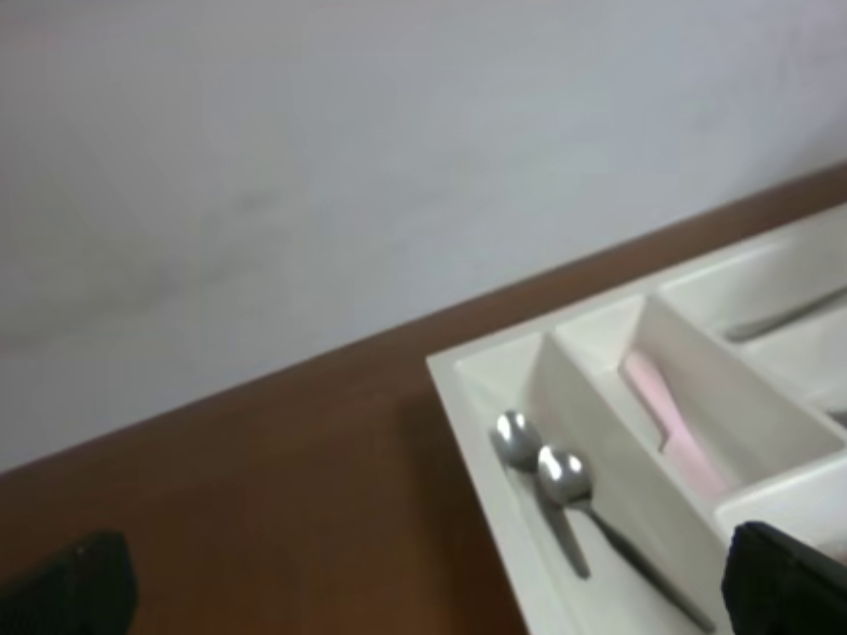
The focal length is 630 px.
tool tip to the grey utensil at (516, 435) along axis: 27.4 cm
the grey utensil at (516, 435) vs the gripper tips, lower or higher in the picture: higher
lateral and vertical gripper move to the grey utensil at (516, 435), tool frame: right: 5.4 cm; down: 16.9 cm
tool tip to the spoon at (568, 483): 29.0 cm
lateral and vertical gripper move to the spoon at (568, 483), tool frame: right: 7.9 cm; down: 16.8 cm
